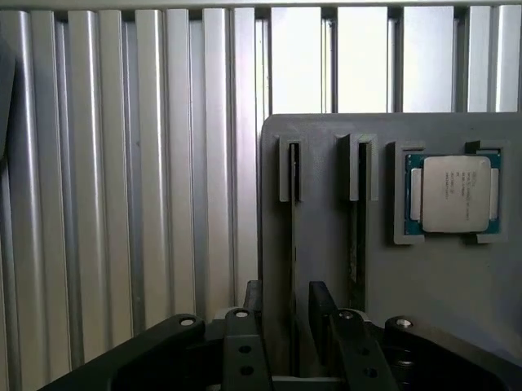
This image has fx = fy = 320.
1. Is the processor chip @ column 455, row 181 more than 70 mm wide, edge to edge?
nope
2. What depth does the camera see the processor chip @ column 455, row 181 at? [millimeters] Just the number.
174
